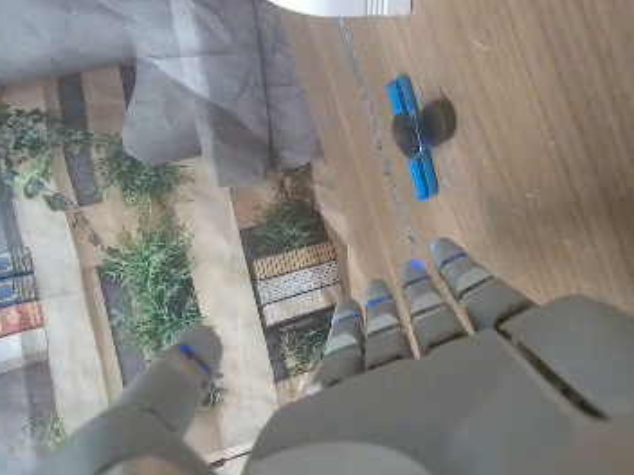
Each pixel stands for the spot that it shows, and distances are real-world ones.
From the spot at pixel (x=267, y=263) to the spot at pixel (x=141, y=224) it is 17cm.
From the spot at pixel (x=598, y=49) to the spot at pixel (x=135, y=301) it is 57cm.
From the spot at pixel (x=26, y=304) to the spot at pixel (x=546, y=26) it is 63cm.
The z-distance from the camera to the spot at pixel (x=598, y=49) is 12cm.
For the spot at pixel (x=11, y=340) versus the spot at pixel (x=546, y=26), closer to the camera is the spot at pixel (x=546, y=26).
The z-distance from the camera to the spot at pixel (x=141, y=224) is 58cm.
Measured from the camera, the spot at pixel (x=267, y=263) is 59cm away.
